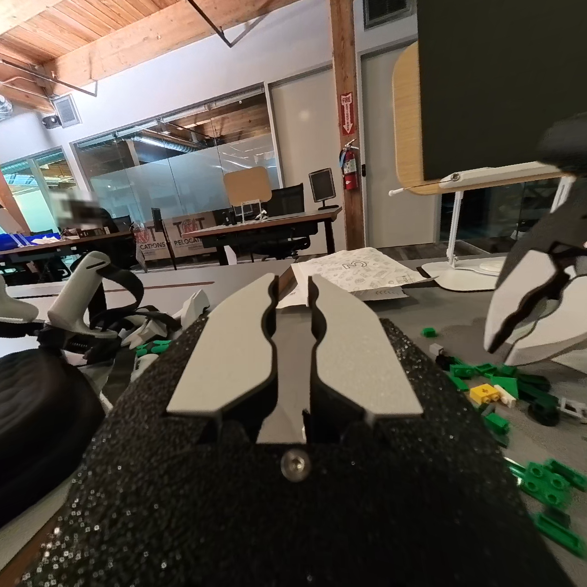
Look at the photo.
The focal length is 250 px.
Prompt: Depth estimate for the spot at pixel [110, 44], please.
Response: about 11.5 ft

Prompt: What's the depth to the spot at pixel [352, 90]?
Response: about 6.8 ft

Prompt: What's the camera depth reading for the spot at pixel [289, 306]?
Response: about 1.4 ft

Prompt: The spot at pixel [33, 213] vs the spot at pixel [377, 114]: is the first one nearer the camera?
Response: no

